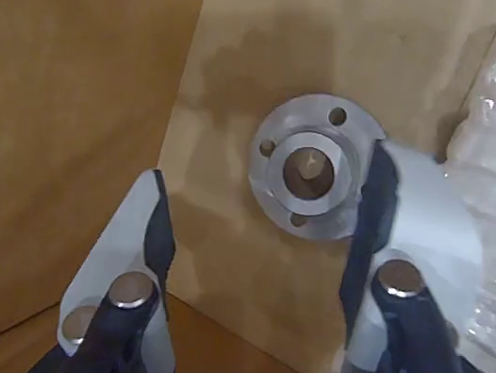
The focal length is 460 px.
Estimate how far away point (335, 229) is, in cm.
17.5
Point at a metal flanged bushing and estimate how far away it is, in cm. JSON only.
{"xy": [308, 157], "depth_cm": 17.6}
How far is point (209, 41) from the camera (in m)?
0.187
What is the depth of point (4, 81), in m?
0.126
